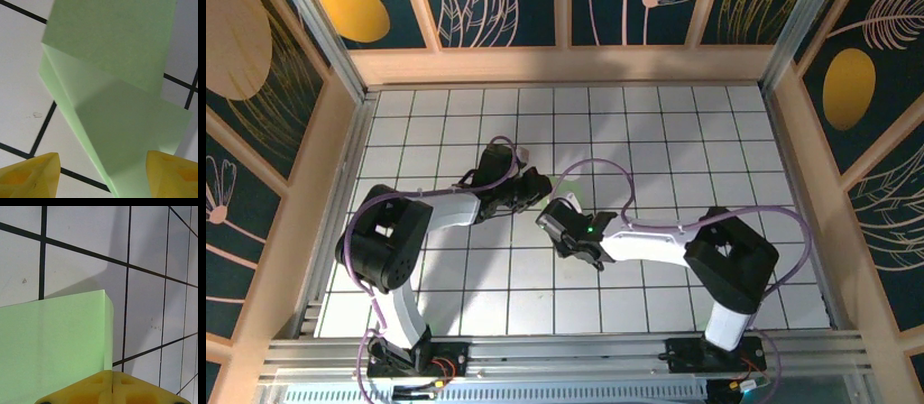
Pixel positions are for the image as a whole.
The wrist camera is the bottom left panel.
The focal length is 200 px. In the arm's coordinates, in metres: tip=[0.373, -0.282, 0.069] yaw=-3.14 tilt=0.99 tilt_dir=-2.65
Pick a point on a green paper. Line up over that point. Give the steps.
Green paper: at (43, 353)
Spot straight below the gripper: (41, 359)
Offset right in the image ≈ 0.001 m
Offset up in the image ≈ 0.003 m
Image right, in the arm's axes = (cos(yaw), sin(yaw)) = (cos(-3.14), sin(-3.14)) = (-1.000, -0.002)
Image up, in the arm's axes = (-sin(yaw), cos(yaw)) = (0.002, -1.000)
Move = offset right × image right + offset up × image up = 0.001 × (-1.000, -0.002) + 0.003 × (0.002, -1.000) = (-0.001, -0.003) m
Target = tip + move = (0.373, -0.282) + (-0.001, -0.003) = (0.372, -0.285) m
Distance to move = √((-0.001)² + (-0.003)²) = 0.003 m
Already lined up (within 0.02 m)? 0.003 < 0.02, so yes
